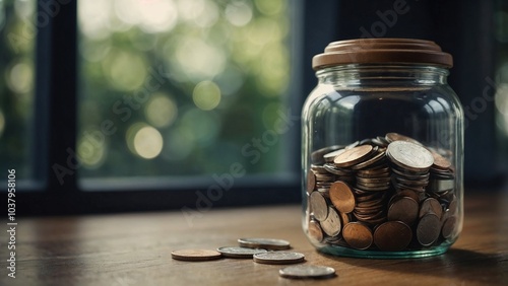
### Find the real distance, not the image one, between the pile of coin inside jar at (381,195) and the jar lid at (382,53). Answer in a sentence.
The distance separating the pile of coin inside jar at (381,195) and the jar lid at (382,53) is roughly 66 mm.

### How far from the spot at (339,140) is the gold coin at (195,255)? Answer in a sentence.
From the gold coin at (195,255) to the spot at (339,140) it is 111 mm.

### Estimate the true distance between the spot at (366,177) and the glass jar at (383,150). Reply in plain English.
Straight-line distance, the spot at (366,177) to the glass jar at (383,150): 17 mm.

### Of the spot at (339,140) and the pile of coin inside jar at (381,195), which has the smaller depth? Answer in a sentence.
The nearer to the camera, of the spot at (339,140) and the pile of coin inside jar at (381,195), is the pile of coin inside jar at (381,195).

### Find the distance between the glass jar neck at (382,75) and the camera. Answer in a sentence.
The glass jar neck at (382,75) is at a depth of 488 mm.

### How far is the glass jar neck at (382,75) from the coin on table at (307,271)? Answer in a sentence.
In the real scene, the glass jar neck at (382,75) and the coin on table at (307,271) are separated by 108 mm, point to point.

